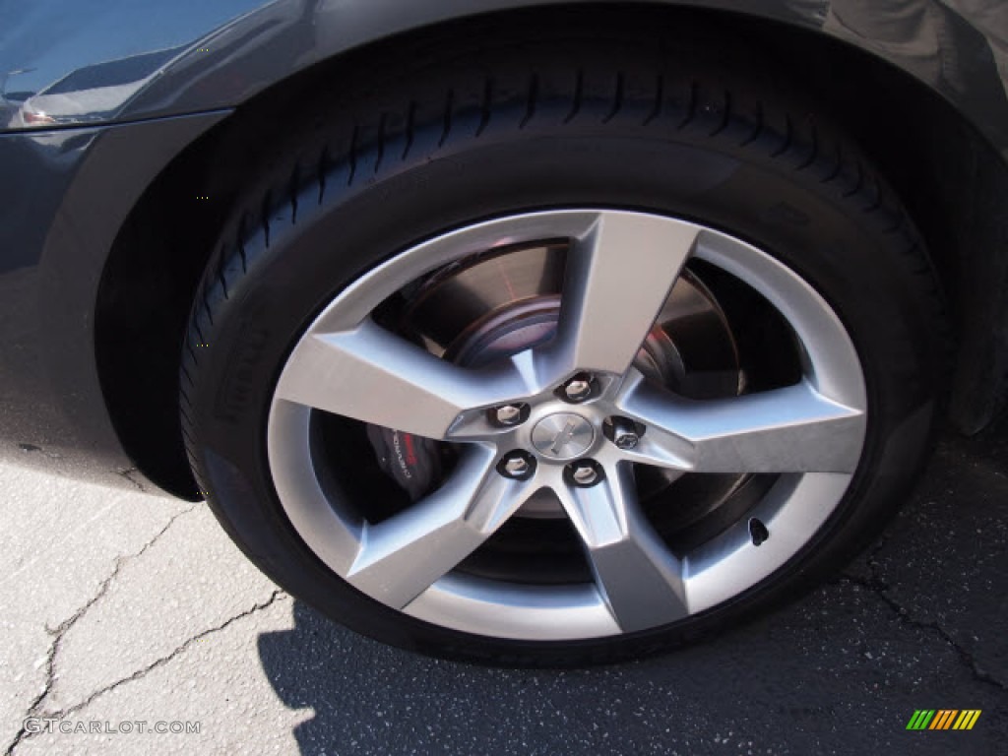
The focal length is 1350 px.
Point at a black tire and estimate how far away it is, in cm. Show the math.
Pixel: (532, 165)
Opposite edges: (193, 310), (913, 225)
Size in pixels = √((913 - 193)² + (310 - 225)²) = 725 px
Real size ≈ 62.0 cm
Distance = focal length × real size / size in pixels = 1350 × 62.0 / 725 = 115.4 cm
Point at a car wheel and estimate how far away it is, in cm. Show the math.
Pixel: (561, 353)
Opposite edges: (180, 403), (936, 311)
Size in pixels = √((936 - 180)² + (403 - 311)²) = 762 px
Real size ≈ 70.6 cm
Distance = focal length × real size / size in pixels = 1350 × 70.6 / 762 = 125.1 cm
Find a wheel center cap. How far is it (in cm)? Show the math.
Pixel: (562, 435)
Opposite edges: (533, 438), (594, 433)
Size in pixels = √((594 - 533)² + (438 - 433)²) = 61 px
Real size ≈ 5.9 cm
Distance = focal length × real size / size in pixels = 1350 × 5.9 / 61 = 130.6 cm
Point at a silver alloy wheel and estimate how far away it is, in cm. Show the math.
Pixel: (570, 431)
Opposite edges: (271, 460), (864, 411)
Size in pixels = √((864 - 271)² + (460 - 411)²) = 595 px
Real size ≈ 56.6 cm
Distance = focal length × real size / size in pixels = 1350 × 56.6 / 595 = 128.4 cm
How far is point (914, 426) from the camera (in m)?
1.276
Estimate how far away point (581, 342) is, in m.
1.221
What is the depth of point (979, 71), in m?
1.097
